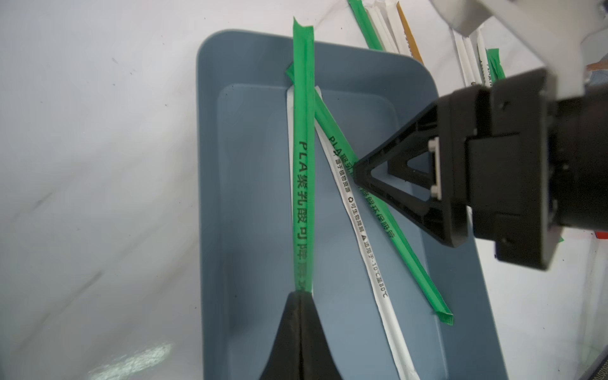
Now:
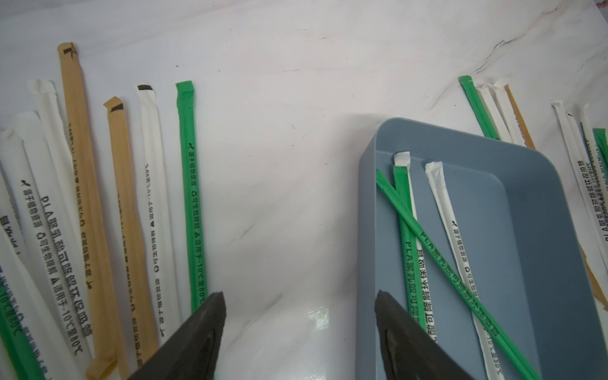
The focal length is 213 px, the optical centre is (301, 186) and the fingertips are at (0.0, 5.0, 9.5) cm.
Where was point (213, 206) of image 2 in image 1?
out of view
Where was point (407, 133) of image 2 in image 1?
[251, 50]
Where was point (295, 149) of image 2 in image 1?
[119, 89]
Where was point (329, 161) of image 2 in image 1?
[171, 101]
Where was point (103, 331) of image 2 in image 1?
out of view
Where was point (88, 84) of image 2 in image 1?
out of view
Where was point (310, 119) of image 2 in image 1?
[143, 49]
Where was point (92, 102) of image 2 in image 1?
out of view
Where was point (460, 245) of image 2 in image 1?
[342, 175]
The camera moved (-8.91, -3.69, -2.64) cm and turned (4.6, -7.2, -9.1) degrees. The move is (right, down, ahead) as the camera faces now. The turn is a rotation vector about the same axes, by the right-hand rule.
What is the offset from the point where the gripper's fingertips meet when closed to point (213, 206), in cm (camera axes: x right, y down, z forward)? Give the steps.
Same point in image 1: out of view, so can't triangulate
Depth by eye: about 16.5 cm
Right of the camera = (x - centre x) * depth / focal length = (213 - 301) * 16.5 / 213 = -6.8 cm
Down from the camera = (y - centre y) * depth / focal length = (206 - 186) * 16.5 / 213 = 1.5 cm
Offset = (right, down, depth) - fingertips = (-6.8, 1.5, 16.5) - (0.0, 5.0, 9.5) = (-6.8, -3.5, 7.0) cm
Would closing now pinch that exact spot? no
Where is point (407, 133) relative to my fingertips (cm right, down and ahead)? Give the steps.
Same point in image 1: (251, 50)
Lens distortion: small
With the camera's turn undone = (251, 50) rotated by (-4.6, 7.2, 9.1) degrees = (299, 71)
Parallax in x = 299 - 407 = -108 px
Pixels from centre = 299 - 301 = -2 px
Depth = (focal length * move right - pixels from centre * move ahead) / parallax = (213 * (-8.91) - (-2) * (-2.64)) / (-108) = (-1897.83 - 5.28) / (-108) = -1903.11 / (-108) = 17.6 cm
Right of the camera: about 8.8 cm
Down from the camera: about -4.1 cm
Offset = (right, down, depth) - fingertips = (8.8, -4.1, 17.6) - (0.0, 5.0, 9.5) = (8.8, -9.1, 8.1) cm
Would closing now pinch that exact spot? no
